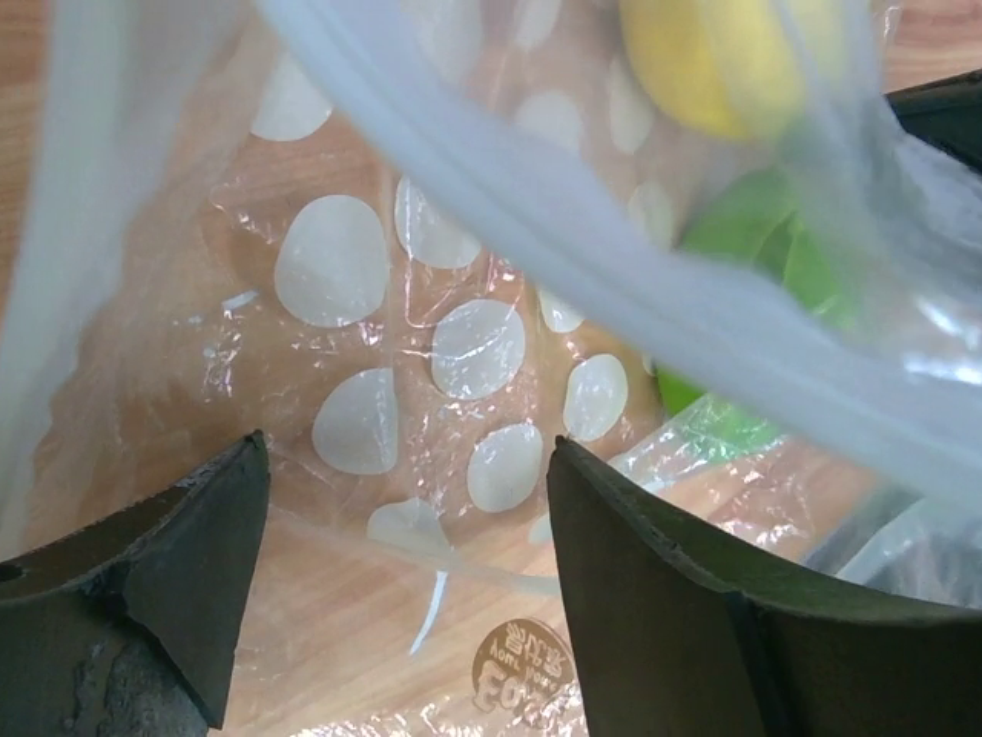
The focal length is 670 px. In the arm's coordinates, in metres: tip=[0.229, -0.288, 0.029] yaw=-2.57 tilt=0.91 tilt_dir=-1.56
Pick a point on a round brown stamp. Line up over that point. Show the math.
Round brown stamp: at (525, 668)
Going straight down, the gripper lands at: (354, 431)
Offset right in the image: about 0.072 m
Offset up in the image: about -0.094 m
Image right, in the arm's axes = (cos(yaw), sin(yaw)) = (cos(-2.57), sin(-2.57)) = (-0.841, -0.541)
Image up, in the arm's axes = (-sin(yaw), cos(yaw)) = (0.541, -0.841)
Move = offset right * image right + offset up * image up = 0.072 * (-0.841, -0.541) + (-0.094) * (0.541, -0.841) = (-0.111, 0.040) m
New position = tip + move = (0.229, -0.288) + (-0.111, 0.040) = (0.118, -0.248) m
Length of the move = sqrt((-0.111)^2 + 0.040^2) = 0.118 m
Lined up to begin with (within 0.02 m)? 0.118 >= 0.02, so no
